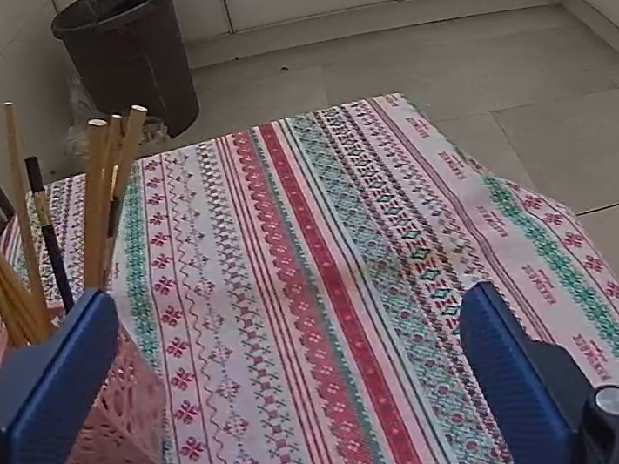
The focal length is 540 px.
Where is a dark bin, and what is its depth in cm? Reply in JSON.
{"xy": [123, 37], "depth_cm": 92.2}
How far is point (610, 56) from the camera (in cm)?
101.8
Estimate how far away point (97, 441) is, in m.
0.27
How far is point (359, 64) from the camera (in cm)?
117.6
